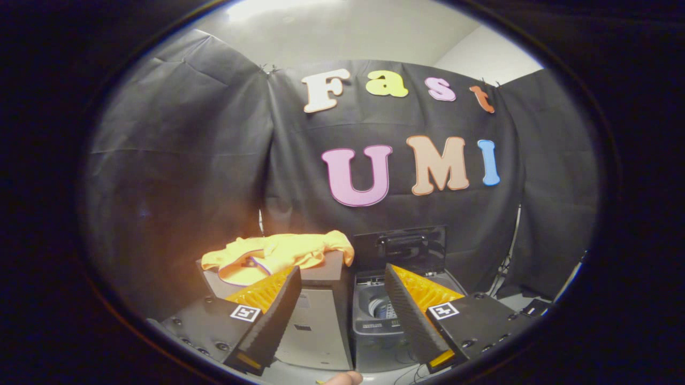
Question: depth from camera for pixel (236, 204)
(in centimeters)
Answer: 71

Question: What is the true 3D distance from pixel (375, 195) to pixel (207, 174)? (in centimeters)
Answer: 79

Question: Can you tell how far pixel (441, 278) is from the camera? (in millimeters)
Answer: 524

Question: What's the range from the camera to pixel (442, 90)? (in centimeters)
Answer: 78

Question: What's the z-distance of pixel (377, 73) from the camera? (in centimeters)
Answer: 79

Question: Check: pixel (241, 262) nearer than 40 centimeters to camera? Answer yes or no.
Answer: yes

